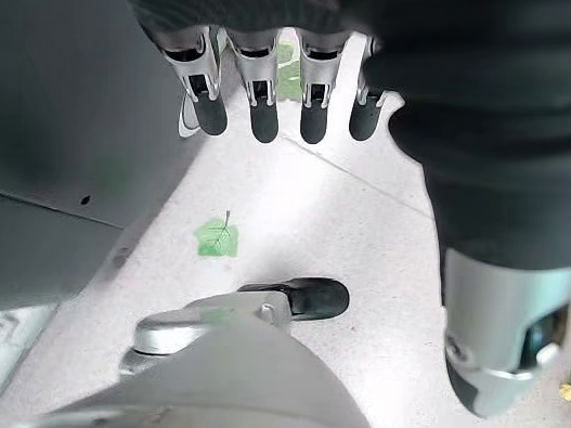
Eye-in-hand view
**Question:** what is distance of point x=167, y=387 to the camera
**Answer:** 5.1 inches.

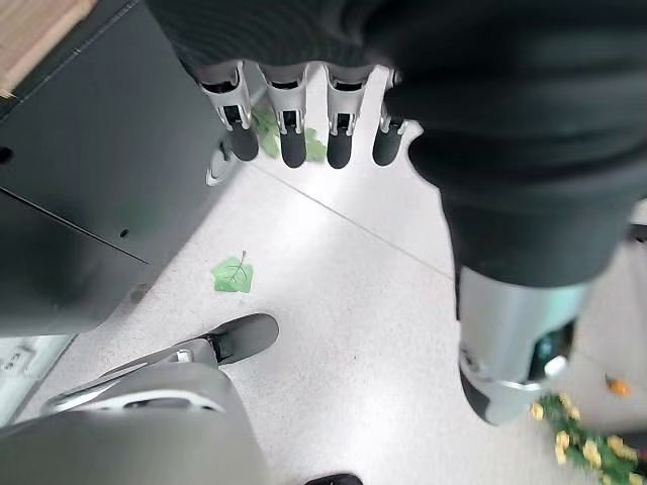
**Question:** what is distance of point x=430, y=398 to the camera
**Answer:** 24.5 inches.

